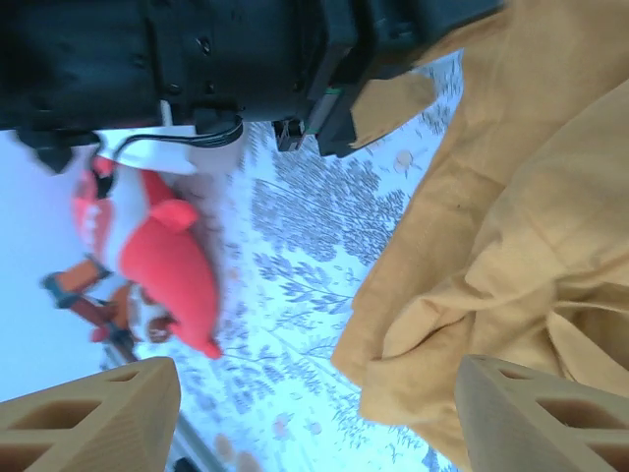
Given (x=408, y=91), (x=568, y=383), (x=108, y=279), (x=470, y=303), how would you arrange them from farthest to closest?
(x=108, y=279) > (x=408, y=91) > (x=470, y=303) > (x=568, y=383)

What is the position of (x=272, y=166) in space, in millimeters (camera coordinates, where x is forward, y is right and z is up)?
(338, -37, 60)

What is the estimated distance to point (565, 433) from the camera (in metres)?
0.060

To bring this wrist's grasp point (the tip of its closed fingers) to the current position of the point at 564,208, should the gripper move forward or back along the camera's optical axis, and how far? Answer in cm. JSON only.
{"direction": "forward", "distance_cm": 4.9}

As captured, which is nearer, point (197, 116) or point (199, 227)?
point (197, 116)

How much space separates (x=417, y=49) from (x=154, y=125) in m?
0.104

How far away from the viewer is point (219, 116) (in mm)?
156

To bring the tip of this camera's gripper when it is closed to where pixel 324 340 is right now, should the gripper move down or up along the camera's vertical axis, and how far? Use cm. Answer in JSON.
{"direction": "down", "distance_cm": 4.8}

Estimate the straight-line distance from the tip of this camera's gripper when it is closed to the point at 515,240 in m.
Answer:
0.105

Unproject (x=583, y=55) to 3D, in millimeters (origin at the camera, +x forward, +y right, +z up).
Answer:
(177, 123, 83)

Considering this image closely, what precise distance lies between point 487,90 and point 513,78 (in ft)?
0.047

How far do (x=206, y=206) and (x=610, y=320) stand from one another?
34.1 cm

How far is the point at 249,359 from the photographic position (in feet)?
1.171

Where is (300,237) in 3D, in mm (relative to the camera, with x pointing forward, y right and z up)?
(317, -12, -2)

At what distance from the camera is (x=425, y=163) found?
25.0cm

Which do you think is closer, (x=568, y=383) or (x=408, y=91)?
(x=568, y=383)

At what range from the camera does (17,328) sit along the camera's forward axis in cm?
45.4

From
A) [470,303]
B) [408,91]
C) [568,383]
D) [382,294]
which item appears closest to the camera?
[568,383]

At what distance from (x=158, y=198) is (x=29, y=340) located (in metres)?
0.277

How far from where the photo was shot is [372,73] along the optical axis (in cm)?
14.3

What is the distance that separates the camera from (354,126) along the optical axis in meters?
0.212

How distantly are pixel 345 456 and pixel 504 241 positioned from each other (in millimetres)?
216

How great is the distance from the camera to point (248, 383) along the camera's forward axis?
35.8cm

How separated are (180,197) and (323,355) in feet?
0.798

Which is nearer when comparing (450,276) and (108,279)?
(450,276)

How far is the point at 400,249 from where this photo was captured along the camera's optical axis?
0.846 feet

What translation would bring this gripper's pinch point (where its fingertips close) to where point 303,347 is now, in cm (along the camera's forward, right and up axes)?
(22.1, -1.1, -5.7)
